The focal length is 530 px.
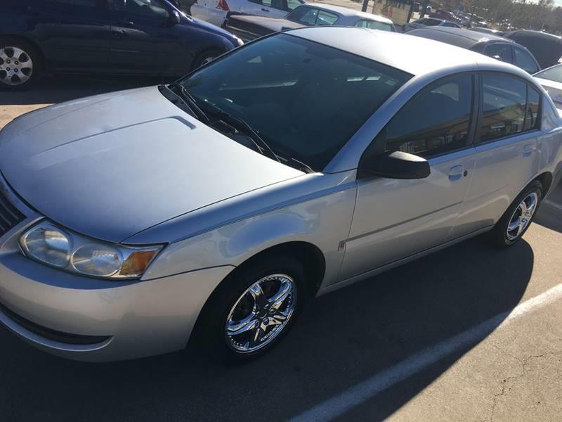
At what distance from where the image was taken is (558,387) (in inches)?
132

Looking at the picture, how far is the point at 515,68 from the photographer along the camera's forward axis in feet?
14.1

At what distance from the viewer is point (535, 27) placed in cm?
5488

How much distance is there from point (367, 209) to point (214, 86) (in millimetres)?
1453

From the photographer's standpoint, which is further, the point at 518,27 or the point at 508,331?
the point at 518,27

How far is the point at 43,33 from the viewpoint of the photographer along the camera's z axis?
655cm

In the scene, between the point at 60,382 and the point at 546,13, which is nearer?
the point at 60,382

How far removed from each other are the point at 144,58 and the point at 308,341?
18.2 ft

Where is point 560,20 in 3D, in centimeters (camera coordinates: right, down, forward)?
(3138, -2130, 5994)

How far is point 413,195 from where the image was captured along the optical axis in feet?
11.0

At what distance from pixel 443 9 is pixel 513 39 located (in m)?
44.6

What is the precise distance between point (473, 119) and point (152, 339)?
264 centimetres

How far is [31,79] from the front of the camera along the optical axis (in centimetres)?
675

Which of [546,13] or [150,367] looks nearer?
[150,367]

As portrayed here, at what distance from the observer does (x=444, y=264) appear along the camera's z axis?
456cm

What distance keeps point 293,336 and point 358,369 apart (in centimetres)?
45

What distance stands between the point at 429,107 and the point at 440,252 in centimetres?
173

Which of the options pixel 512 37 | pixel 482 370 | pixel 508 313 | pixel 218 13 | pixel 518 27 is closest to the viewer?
pixel 482 370

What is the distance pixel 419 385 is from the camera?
3.13 m

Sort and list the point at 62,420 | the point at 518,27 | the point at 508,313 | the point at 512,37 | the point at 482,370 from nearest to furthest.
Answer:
the point at 62,420
the point at 482,370
the point at 508,313
the point at 512,37
the point at 518,27

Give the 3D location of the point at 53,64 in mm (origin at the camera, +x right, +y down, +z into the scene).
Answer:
(-2886, -1854, 6770)

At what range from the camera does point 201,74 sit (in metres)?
4.01

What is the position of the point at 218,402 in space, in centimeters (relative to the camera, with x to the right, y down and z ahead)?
(-32, 98, 274)
